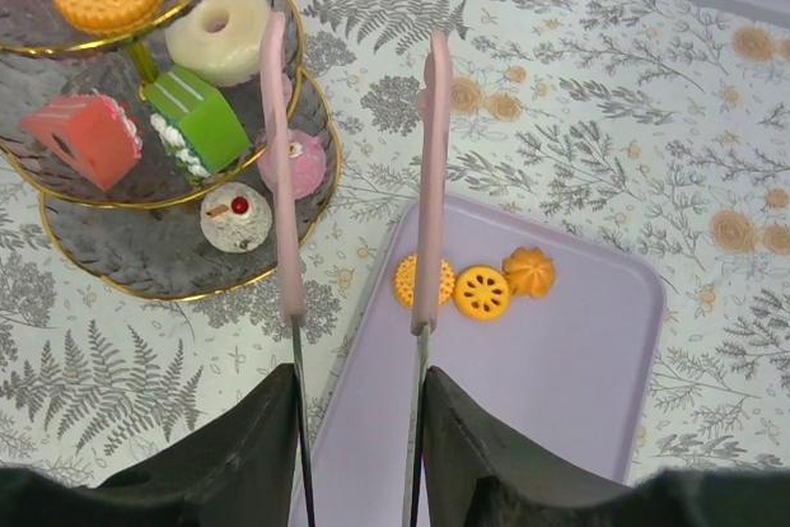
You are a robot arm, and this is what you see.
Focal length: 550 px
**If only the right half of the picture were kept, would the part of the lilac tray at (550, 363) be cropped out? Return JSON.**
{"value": "no"}

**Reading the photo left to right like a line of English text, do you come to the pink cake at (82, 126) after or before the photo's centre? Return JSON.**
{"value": "before"}

